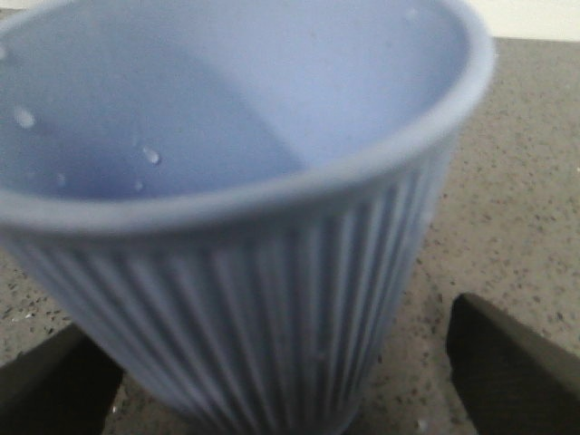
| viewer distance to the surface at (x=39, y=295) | 173 millimetres. |
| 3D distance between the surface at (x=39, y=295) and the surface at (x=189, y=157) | 102 millimetres. |
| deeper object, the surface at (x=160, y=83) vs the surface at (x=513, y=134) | The surface at (x=513, y=134). |
